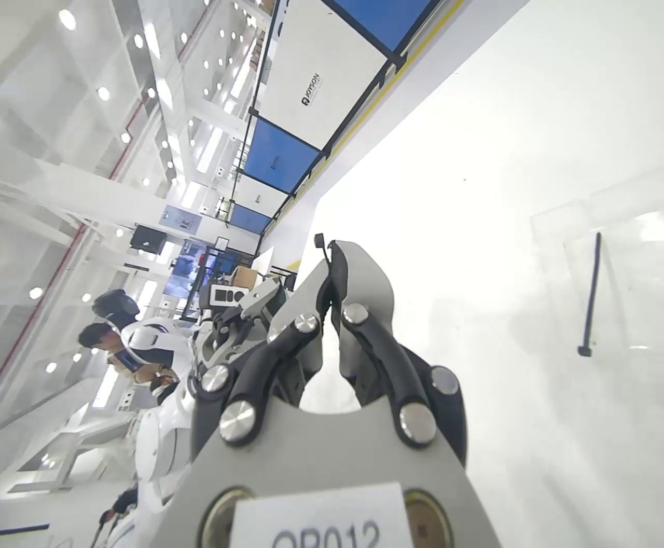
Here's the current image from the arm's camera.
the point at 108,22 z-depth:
157 in
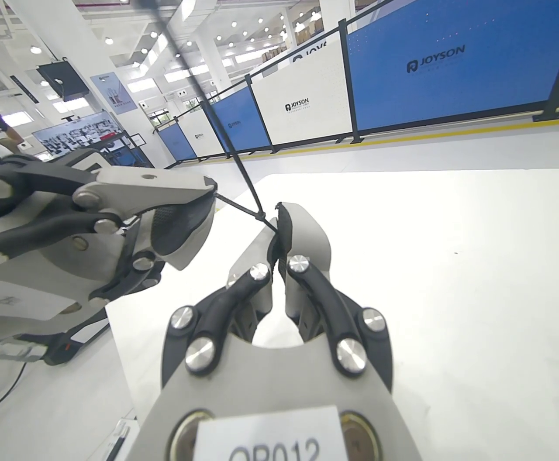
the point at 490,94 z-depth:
63 in
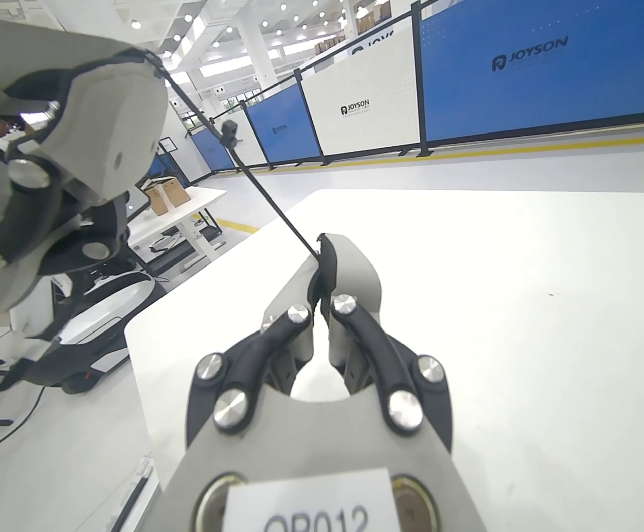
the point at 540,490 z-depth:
6 in
